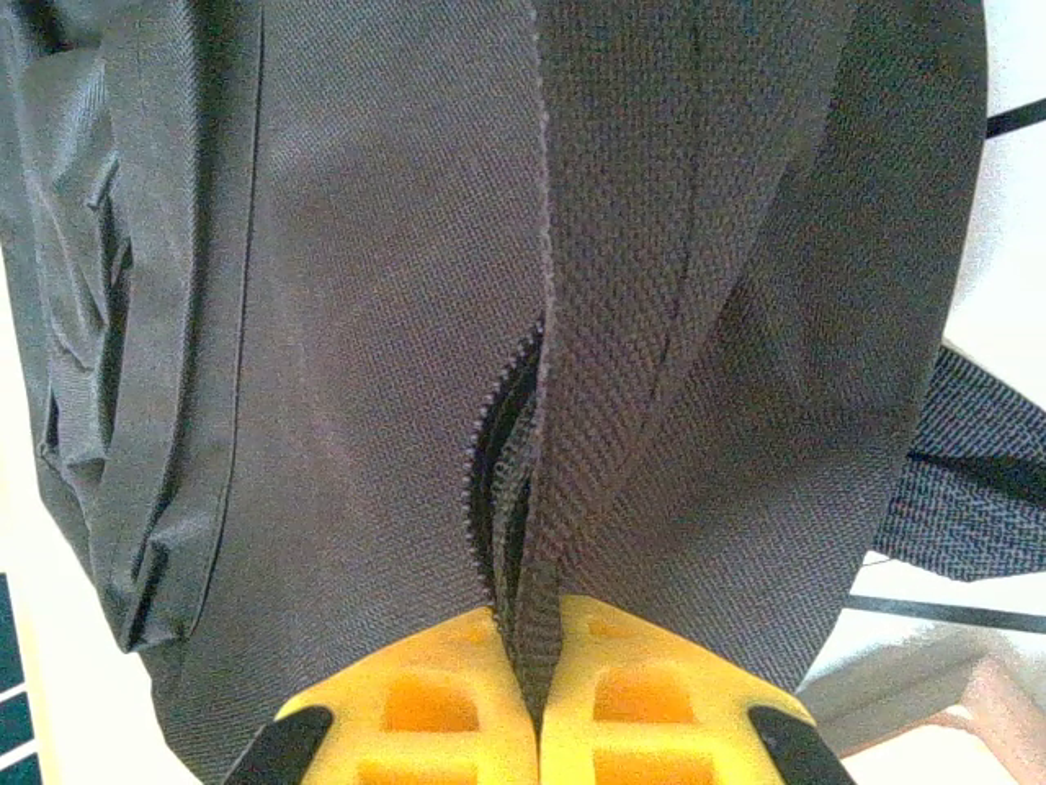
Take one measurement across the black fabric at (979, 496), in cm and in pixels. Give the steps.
True size ≈ 4.0 cm
Edge pixels: (951, 577), (1016, 394)
Apparent size = √((1016 − 951)² + (577 − 394)²) = 194 px
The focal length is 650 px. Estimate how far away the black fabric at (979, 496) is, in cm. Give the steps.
Depth = focal length × true size ÷ apparent size = 650 × 4.0 ÷ 194 = 13.4 cm
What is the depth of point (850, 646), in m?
0.159
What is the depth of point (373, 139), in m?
0.180
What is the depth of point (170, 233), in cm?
22.8
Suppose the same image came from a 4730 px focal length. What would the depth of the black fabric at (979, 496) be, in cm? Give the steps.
Depth = focal length × true size ÷ apparent size = 4730 × 4.0 ÷ 194 = 97.5 cm
